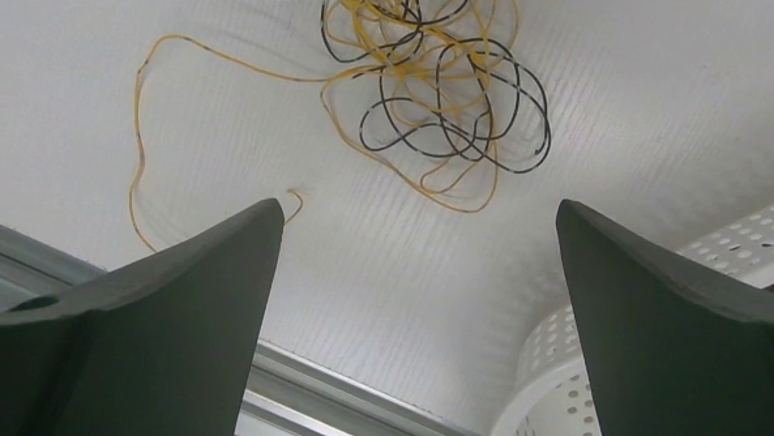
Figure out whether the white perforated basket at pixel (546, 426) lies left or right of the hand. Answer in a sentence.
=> Aligning the TCP with the white perforated basket requires a shift to the right.
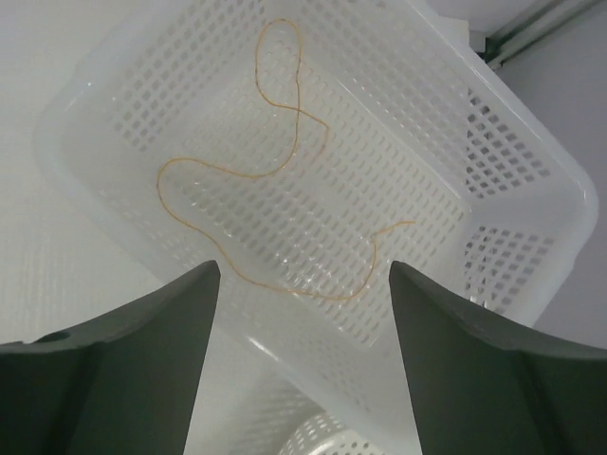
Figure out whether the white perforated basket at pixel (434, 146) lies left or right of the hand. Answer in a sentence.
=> Aligning the TCP with the white perforated basket at pixel (434, 146) requires a shift to the right.
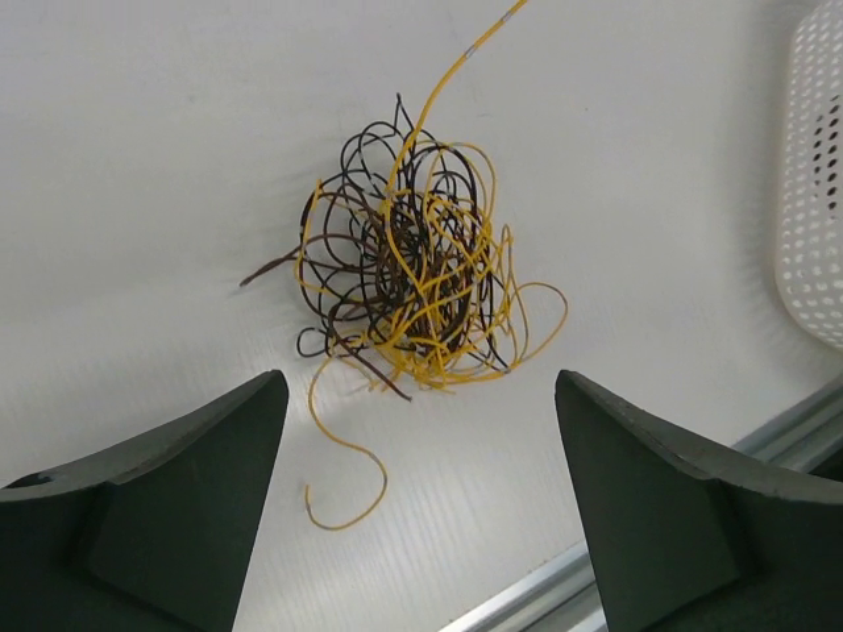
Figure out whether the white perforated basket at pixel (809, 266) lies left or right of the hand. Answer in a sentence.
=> Aligning the TCP with the white perforated basket requires a shift to the right.
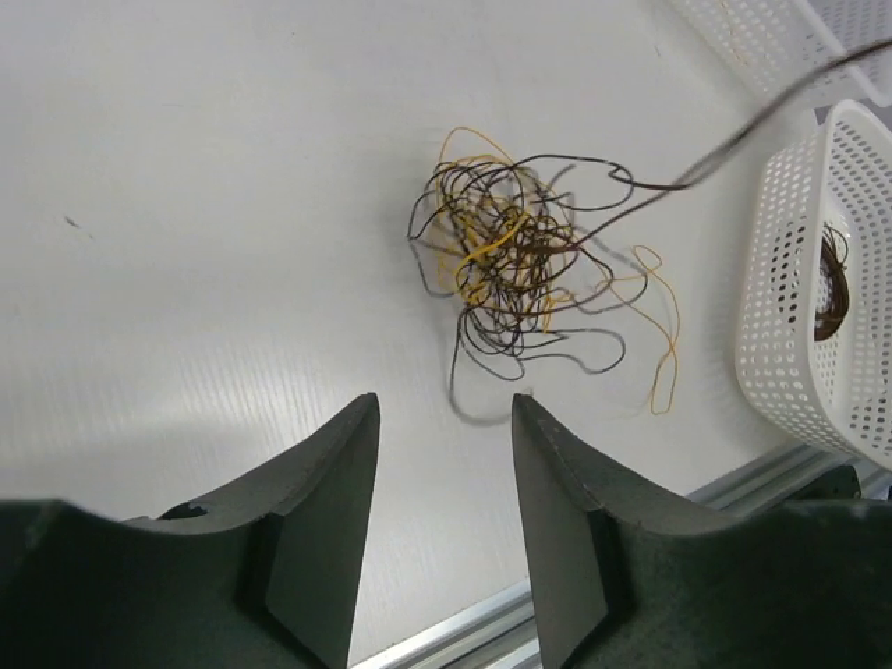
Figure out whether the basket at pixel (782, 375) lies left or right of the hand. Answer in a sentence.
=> Aligning the TCP with the basket at pixel (782, 375) requires a shift to the right.
